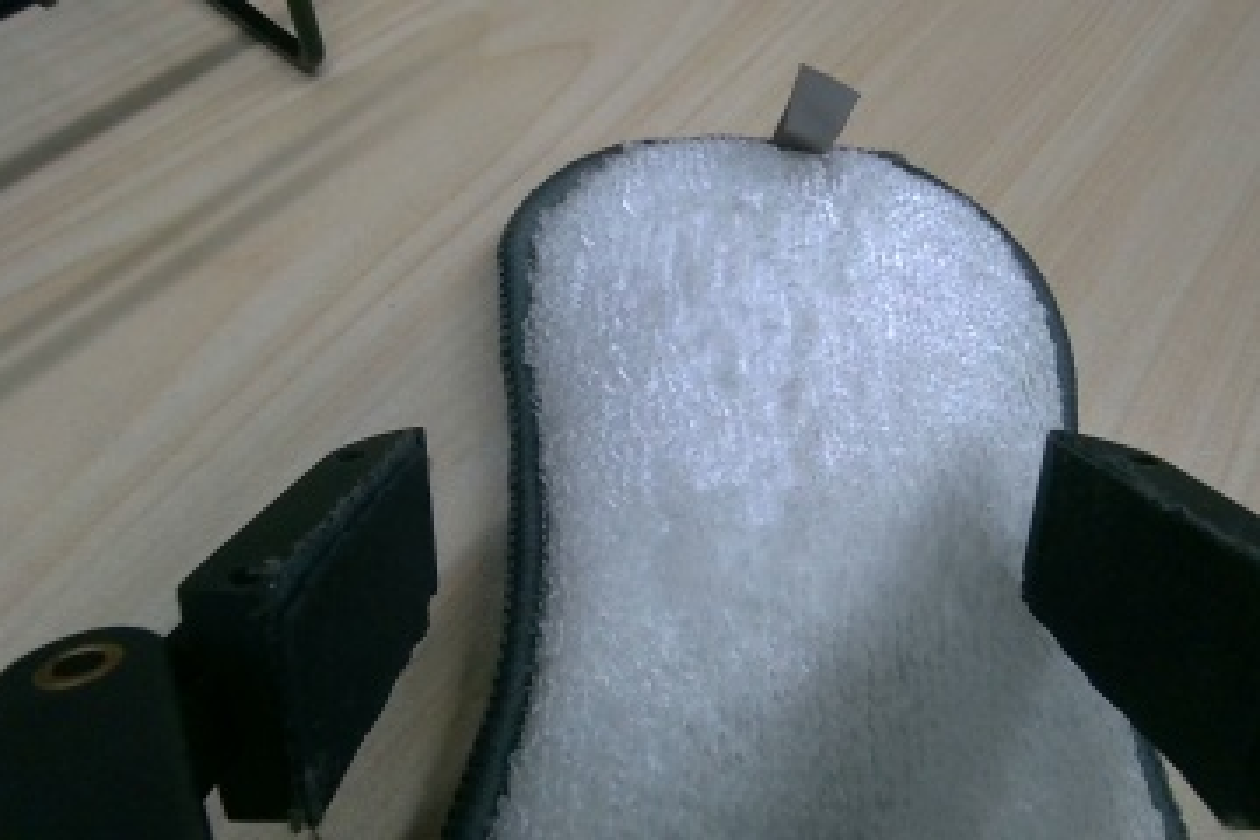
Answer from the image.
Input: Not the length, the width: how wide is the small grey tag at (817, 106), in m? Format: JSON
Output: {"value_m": 0.010}
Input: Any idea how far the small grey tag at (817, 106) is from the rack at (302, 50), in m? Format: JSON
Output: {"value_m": 0.097}
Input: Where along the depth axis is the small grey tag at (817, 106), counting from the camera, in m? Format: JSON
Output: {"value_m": 0.137}
